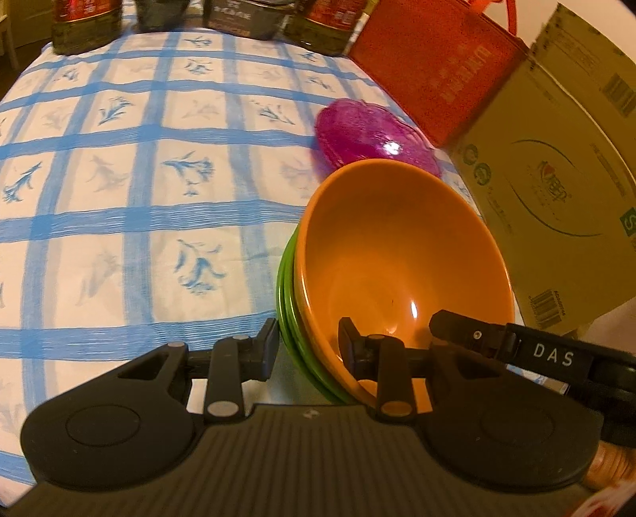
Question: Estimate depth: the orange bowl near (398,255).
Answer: About 7.9 in from the camera.

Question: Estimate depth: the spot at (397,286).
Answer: About 7.9 in from the camera.

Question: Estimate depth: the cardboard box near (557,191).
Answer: About 12.3 in from the camera.

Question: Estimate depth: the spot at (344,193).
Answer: About 6.4 in from the camera.

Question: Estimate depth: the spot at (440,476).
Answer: About 1.5 in from the camera.

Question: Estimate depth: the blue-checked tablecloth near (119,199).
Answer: About 9.8 in from the camera.

